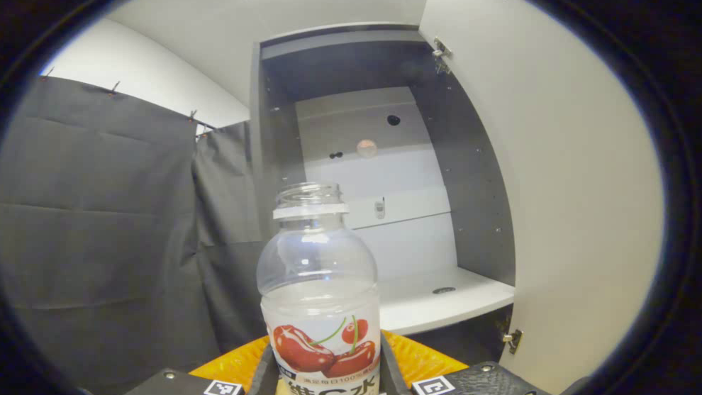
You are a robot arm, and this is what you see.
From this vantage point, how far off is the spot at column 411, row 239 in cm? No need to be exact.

51

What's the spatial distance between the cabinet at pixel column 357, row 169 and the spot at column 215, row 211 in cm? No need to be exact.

66

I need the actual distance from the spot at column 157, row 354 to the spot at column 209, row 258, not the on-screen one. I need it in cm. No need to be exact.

59

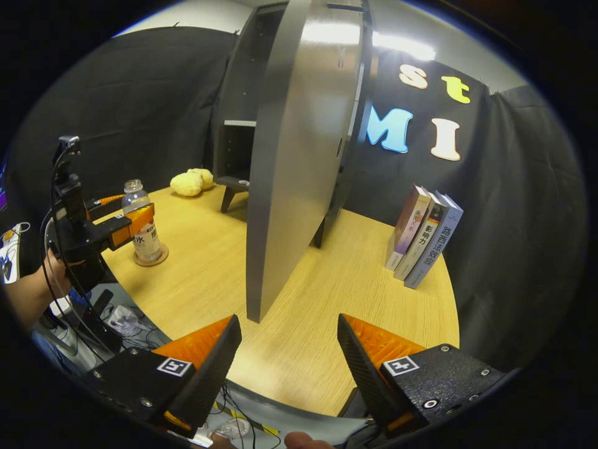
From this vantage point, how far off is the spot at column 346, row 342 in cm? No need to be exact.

11

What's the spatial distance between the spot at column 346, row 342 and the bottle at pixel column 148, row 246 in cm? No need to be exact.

37

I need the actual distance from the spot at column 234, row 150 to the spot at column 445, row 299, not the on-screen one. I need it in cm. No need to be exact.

73

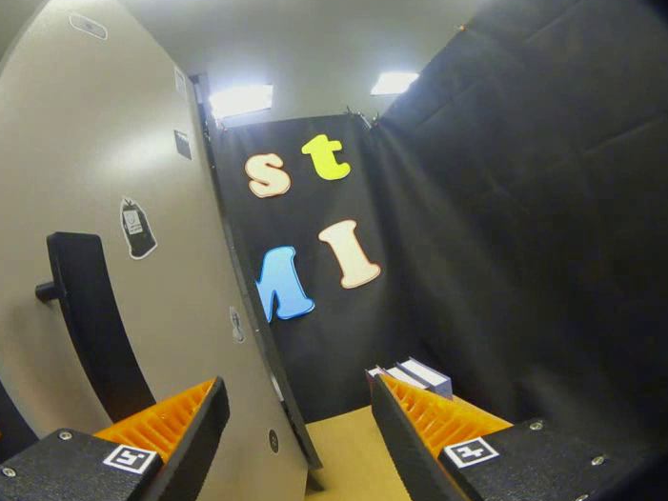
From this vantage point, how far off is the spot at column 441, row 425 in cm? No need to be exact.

9

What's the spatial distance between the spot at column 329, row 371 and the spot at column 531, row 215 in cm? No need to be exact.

81

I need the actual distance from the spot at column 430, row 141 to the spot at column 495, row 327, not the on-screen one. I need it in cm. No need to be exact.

77

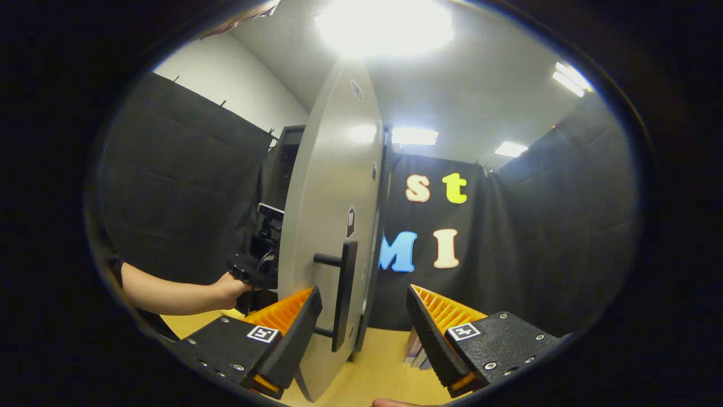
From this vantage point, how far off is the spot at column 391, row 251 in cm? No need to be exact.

101

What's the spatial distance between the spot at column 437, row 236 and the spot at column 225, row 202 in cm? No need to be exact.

126

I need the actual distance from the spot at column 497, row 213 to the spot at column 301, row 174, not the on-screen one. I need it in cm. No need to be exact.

115

